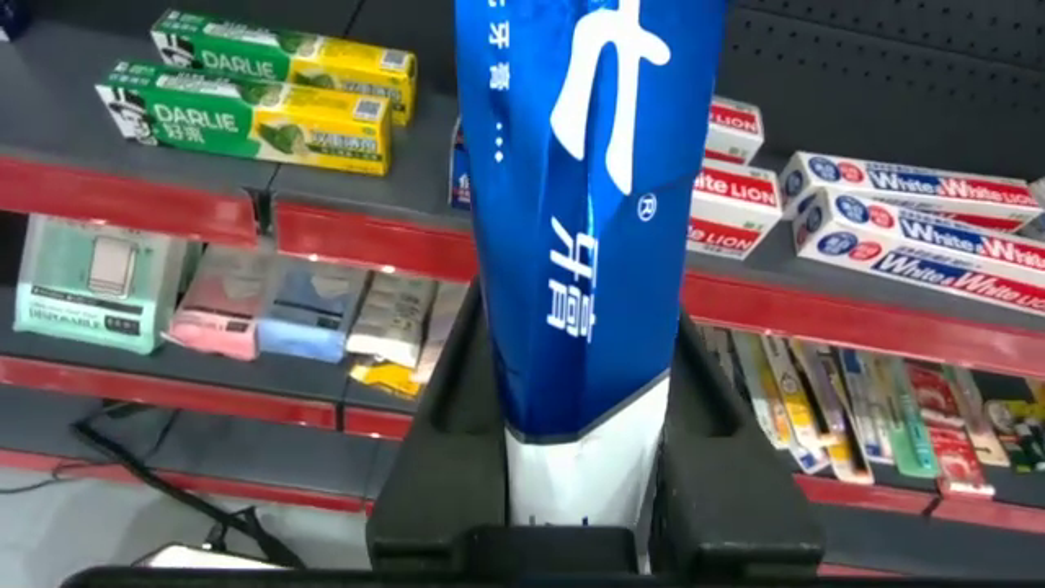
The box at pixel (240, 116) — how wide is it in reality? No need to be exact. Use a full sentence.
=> A grasp on the box at pixel (240, 116) requires a jaw opening of about 5 cm.
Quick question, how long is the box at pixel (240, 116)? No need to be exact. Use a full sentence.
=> The longest side of the box at pixel (240, 116) is approximately 19 cm.
